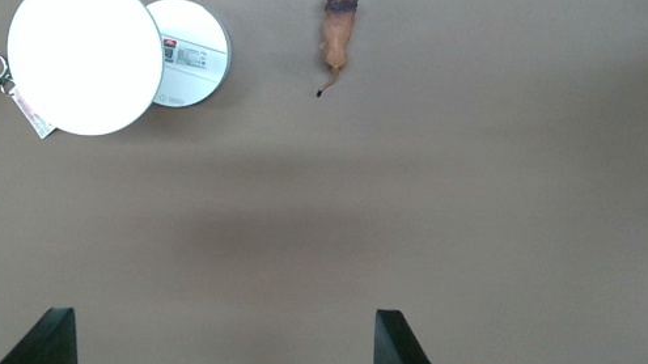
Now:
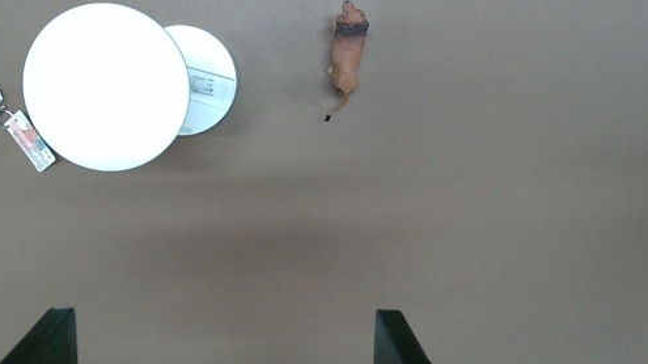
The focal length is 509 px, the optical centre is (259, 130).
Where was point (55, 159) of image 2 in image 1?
[54, 127]
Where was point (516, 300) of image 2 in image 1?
[505, 280]
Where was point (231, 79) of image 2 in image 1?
[223, 52]
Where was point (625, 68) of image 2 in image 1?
[627, 50]
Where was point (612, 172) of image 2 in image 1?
[609, 155]
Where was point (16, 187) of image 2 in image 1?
[20, 153]
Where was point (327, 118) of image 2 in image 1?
[319, 94]
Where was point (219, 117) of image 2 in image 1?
[210, 89]
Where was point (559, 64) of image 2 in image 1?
[558, 44]
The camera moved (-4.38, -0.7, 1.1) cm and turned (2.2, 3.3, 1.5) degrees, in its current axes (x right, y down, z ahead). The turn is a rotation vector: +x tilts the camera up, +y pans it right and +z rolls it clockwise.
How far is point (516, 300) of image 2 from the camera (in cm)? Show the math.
Match in image 1: (505, 280)
Lens distortion: small
Corrected for the turn = (505, 280) rotated by (-2.2, -3.3, -1.5) degrees = (476, 291)
Disparity in x = 476 - 516 = -40 px
Pixels from centre = 476 - 259 = 217 px
Depth = (focal length × move right - pixels from centre × move ahead) / disparity = (509 × (-4.38) - 217 × 1.1) / (-40) = (-2229.42 - 238.7) / (-40) = -2468.12 / (-40) = 61.7 cm
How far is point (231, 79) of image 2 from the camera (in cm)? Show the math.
Match in image 1: (223, 52)
Lens distortion: small
Corrected for the turn = (223, 52) rotated by (-2.2, -3.3, -1.5) degrees = (192, 73)
Disparity in x = 192 - 231 = -39 px
Pixels from centre = 192 - 259 = -67 px
Depth = (focal length × move right - pixels from centre × move ahead) / disparity = (509 × (-4.38) - (-67) × 1.1) / (-39) = (-2229.42 - (-73.7)) / (-39) = -2155.72 / (-39) = 55.3 cm
